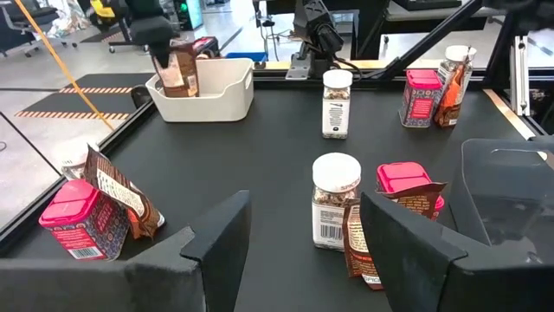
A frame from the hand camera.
Suppose a straight sweep across the picture passes the seasoning jar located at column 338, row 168 and then the brown packet located at column 105, row 177. Does it end on the right or left side?
[A] right
[B] left
Answer: B
If this photo were flipped vertically, which side would the brown packet located at column 105, row 177 be on, right or left?
[A] left
[B] right
Answer: A
Which edge of the image, left or right, is the seasoning jar closer to than the gripper is?
[A] right
[B] left
Answer: A
For a person standing where the camera is and facing the same way, which hand, right or left, is farther from the pink box located at column 83, row 217?
[A] right
[B] left
Answer: A
